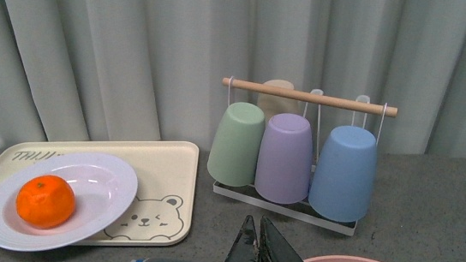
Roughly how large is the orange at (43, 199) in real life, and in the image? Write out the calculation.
Real size ≈ 7.5 cm
Edges: (36, 177), (53, 227)
Size in the image = √((53 - 36)² + (227 - 177)²) = 53 px
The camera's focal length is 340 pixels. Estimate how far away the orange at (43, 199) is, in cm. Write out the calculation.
Depth = focal length · real size / size in the image = 340 · 7.5 / 53 = 48.1 cm
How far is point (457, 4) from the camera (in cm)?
53.3
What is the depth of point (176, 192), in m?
0.568
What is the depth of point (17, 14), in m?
0.534
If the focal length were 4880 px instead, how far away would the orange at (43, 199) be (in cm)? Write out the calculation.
Depth = focal length · real size / size in the image = 4880 · 7.5 / 53 = 690.6 cm
